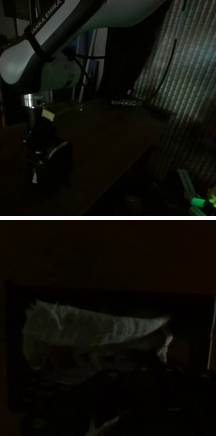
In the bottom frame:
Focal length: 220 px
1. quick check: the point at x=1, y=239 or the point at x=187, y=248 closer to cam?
The point at x=1, y=239
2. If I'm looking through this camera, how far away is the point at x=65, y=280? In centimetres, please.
Roughly 25.6 centimeters
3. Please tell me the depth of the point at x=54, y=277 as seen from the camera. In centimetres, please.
Roughly 25.3 centimeters
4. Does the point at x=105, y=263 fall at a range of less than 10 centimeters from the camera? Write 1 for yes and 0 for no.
0
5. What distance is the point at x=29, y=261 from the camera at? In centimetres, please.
Roughly 24.6 centimeters
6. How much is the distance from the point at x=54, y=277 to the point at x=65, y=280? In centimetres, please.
Roughly 1.3 centimeters
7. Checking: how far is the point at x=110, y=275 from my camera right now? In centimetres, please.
Roughly 26.4 centimeters
